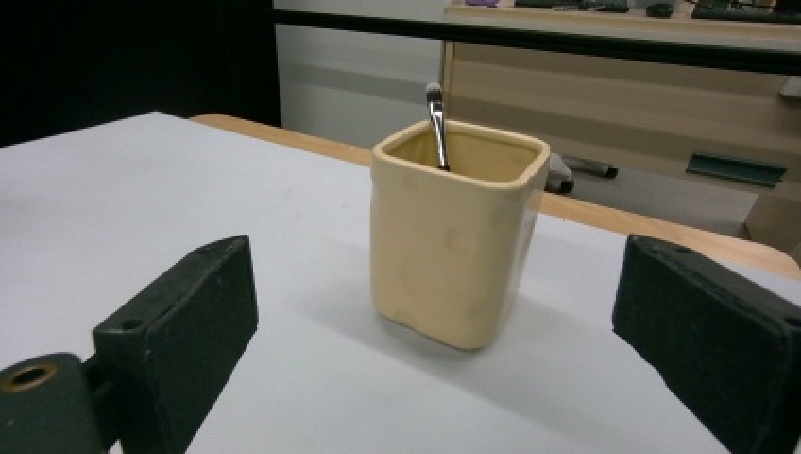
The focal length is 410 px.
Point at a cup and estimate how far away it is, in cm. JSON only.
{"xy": [456, 243], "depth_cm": 19.8}
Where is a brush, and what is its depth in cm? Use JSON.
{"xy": [435, 122], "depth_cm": 25.3}
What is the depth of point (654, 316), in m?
0.081
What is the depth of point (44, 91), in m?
1.040
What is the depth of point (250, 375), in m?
0.220
